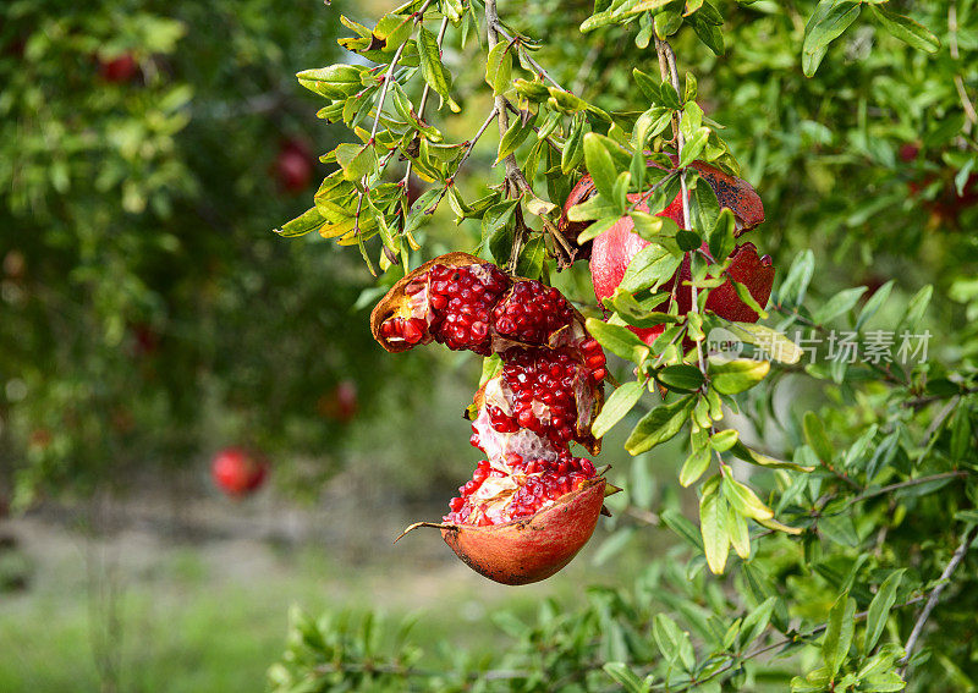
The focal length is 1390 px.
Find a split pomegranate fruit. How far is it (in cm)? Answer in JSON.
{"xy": [510, 412], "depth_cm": 64.2}
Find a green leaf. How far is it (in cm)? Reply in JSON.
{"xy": [714, 526], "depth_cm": 57.7}
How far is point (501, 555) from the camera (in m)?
0.605
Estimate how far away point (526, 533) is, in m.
0.597
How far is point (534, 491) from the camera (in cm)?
62.5
